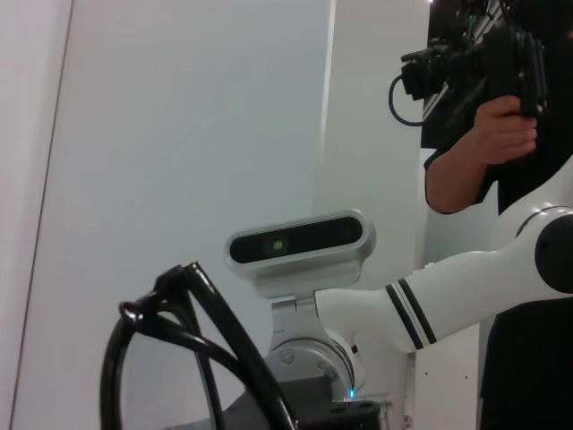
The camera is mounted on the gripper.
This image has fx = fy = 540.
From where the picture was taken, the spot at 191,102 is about 766 millimeters away.
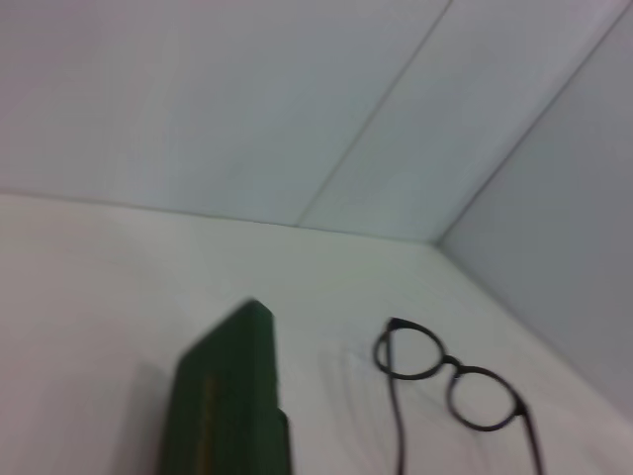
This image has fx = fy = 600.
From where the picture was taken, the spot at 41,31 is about 355 millimeters away.
